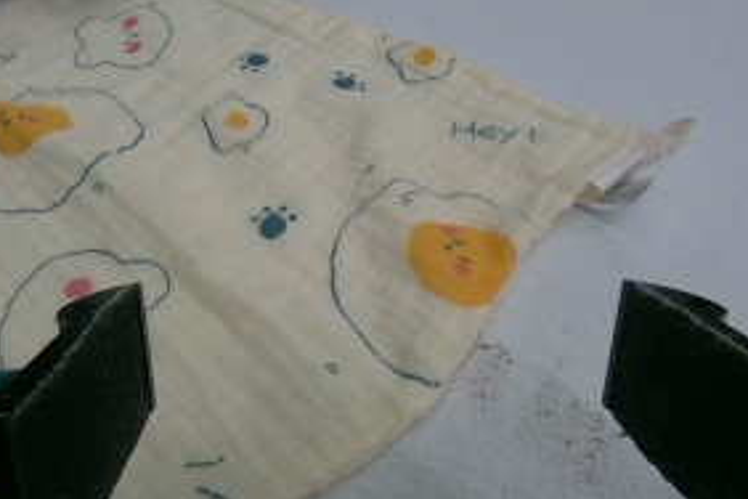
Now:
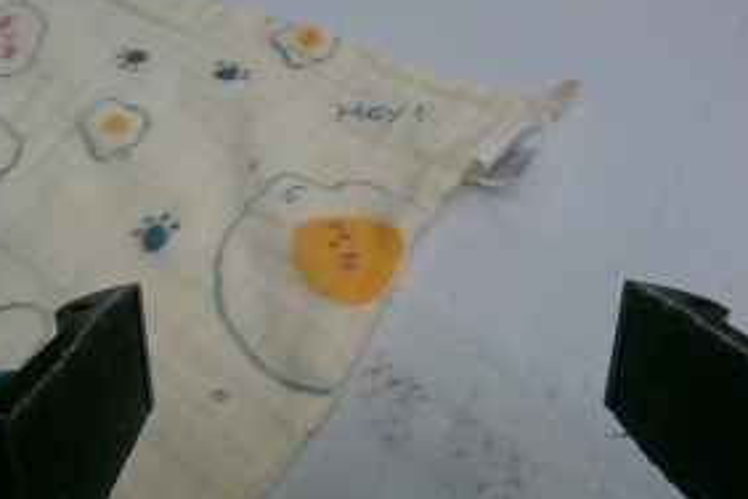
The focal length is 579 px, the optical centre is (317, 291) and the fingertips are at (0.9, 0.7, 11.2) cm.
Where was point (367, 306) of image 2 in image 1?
[479, 309]
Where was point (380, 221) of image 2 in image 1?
[493, 232]
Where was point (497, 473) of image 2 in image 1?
[582, 432]
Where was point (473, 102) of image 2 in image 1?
[586, 130]
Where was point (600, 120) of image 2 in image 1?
[712, 158]
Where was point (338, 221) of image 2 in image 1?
[452, 227]
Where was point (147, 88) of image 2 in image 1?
[267, 90]
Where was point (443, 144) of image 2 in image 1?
[557, 167]
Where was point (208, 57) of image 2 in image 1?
[326, 66]
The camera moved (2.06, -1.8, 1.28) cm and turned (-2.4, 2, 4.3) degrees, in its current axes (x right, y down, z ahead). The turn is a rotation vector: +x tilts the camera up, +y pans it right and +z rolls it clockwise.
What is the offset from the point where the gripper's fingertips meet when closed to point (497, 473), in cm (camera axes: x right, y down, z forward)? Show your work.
Same point in image 1: (582, 432)
Lens distortion: small
With the camera's turn undone = (582, 432) rotated by (2.4, -2, -4.3) degrees = (564, 386)
Shift in y = 386 - 473 = -87 px
Pixels from centre = 386 - 291 = 95 px
Depth = (focal length * move down - pixels from centre * move ahead) / shift = (579 * (-1.8) - 95 * 1.28) / (-87) = (-1042.2 - 121.6) / (-87) = -1163.8 / (-87) = 13.4 cm
Right of the camera = (x - centre x) * depth / focal length = (497 - 317) * 13.4 / 579 = 4.2 cm
Down from the camera = (y - centre y) * depth / focal length = (473 - 291) * 13.4 / 579 = 4.2 cm
From the fingertips = (right, down, depth) - fingertips = (4.2, 4.2, 13.4) - (0.9, 0.7, 11.2) = (3.3, 3.5, 2.2) cm
Would closing now pinch that exact spot? no
